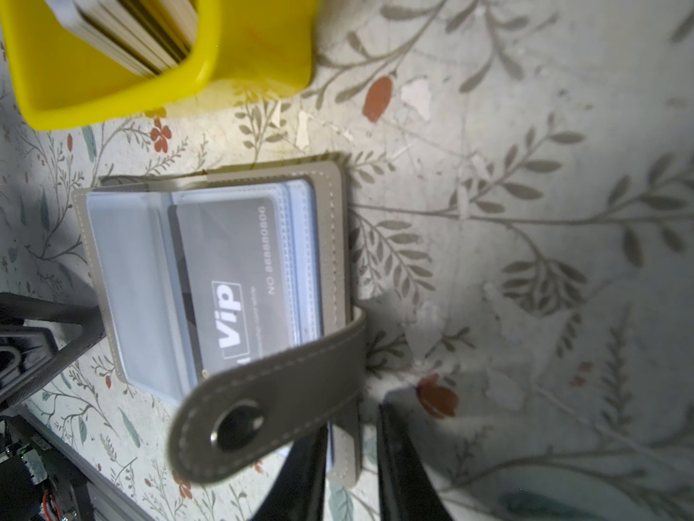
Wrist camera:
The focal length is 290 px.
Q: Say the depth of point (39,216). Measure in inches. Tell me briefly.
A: Around 8.5 inches.
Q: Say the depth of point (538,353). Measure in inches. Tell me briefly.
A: Around 2.7 inches.
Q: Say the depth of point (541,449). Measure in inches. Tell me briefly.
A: Around 2.9 inches.
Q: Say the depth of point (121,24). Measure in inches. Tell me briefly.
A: Around 2.7 inches.
